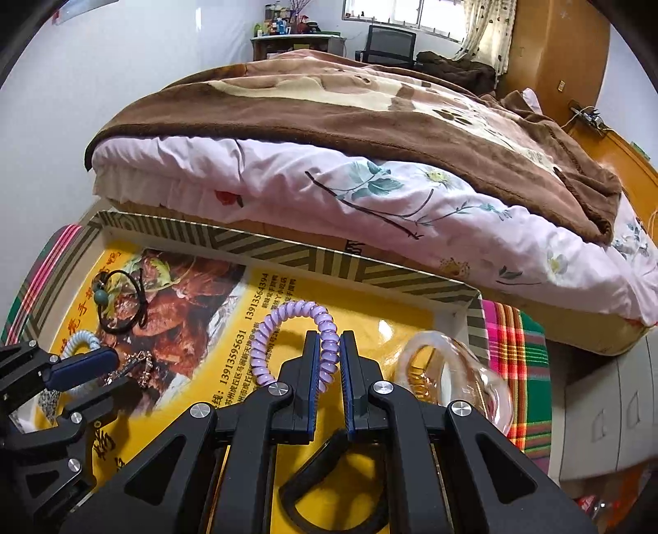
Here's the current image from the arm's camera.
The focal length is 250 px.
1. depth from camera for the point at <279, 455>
I'd say 10.5 cm.
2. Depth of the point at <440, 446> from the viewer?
It's about 6.3 cm away.
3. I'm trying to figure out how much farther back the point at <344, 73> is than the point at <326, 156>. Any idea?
About 38.1 cm.
